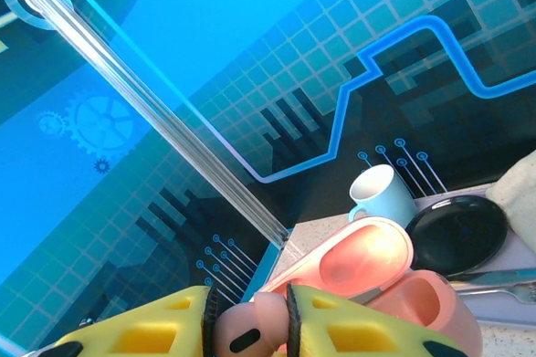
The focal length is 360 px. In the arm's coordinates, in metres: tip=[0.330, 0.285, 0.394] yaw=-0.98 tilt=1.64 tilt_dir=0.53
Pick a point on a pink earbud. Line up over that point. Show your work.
Pink earbud: at (246, 338)
Where the gripper would land: (250, 305)
Error right in the picture ≈ -0.001 m
Error up in the picture ≈ -0.012 m
Picture right, in the arm's axes = (cos(yaw), sin(yaw)) = (cos(-0.98), sin(-0.98)) = (0.557, -0.830)
Picture up, in the arm's axes = (-sin(yaw), cos(yaw)) = (0.830, 0.557)
Move = error right × picture right + error up × picture up = -0.001 × (0.557, -0.830) + (-0.012) × (0.830, 0.557) = (-0.011, -0.006) m
Target = tip + move = (0.330, 0.285) + (-0.011, -0.006) = (0.319, 0.279) m
Distance to move = √((-0.011)² + (-0.006)²) = 0.013 m
Lined up already (within 0.02 m)? 0.013 < 0.02, so yes
